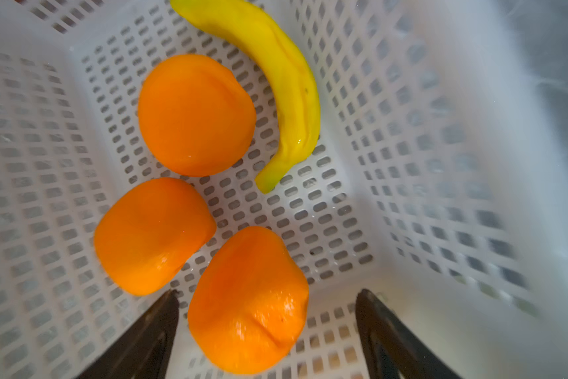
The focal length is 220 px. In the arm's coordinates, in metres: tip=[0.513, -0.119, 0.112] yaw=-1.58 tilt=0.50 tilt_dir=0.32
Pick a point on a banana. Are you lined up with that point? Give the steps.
Banana: at (268, 68)
Spot straight below the gripper: (277, 275)
Error right in the image ≈ -0.010 m
Error up in the image ≈ 0.119 m
Image right, in the arm's axes = (cos(yaw), sin(yaw)) = (cos(-1.58), sin(-1.58)) = (-0.009, -1.000)
Image up, in the arm's axes = (-sin(yaw), cos(yaw)) = (1.000, -0.009)
Move = error right × image right + error up × image up = -0.010 × (-0.009, -1.000) + 0.119 × (1.000, -0.009) = (0.119, 0.009) m
Goal = tip + move = (0.513, -0.119) + (0.119, 0.009) = (0.632, -0.110) m
Length of the move = √(0.119² + 0.009²) = 0.119 m
Lined up (within 0.02 m)? 0.119 ≥ 0.02, so no
